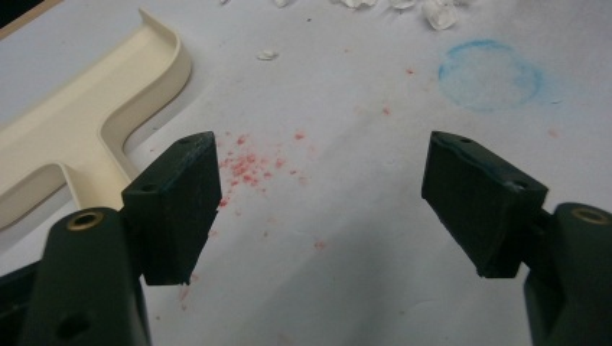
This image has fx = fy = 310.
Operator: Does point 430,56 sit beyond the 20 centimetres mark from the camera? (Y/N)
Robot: N
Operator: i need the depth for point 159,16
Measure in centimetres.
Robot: 26.2
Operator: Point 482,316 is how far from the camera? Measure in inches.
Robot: 4.2
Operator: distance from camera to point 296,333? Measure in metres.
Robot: 0.117
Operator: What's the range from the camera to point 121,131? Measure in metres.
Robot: 0.184
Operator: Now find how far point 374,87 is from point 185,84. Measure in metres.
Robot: 0.123
